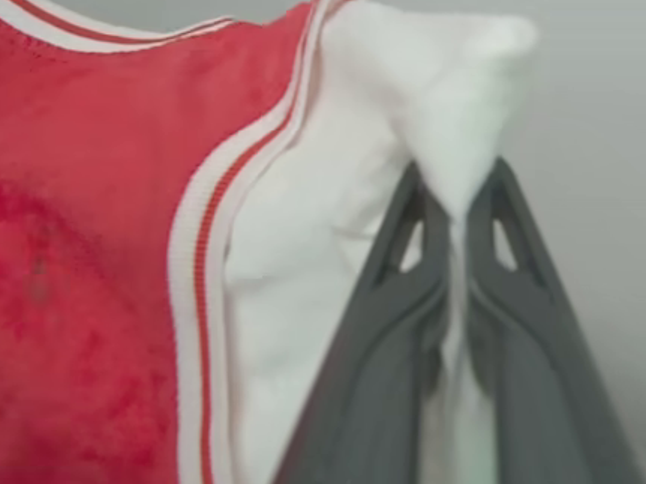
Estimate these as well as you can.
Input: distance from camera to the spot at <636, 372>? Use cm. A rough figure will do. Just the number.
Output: 55
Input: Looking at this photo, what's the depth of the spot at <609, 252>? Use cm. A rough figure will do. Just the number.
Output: 50
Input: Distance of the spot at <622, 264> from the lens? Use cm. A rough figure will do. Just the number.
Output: 50
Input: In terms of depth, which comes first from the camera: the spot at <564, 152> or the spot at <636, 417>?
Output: spot at <564, 152>
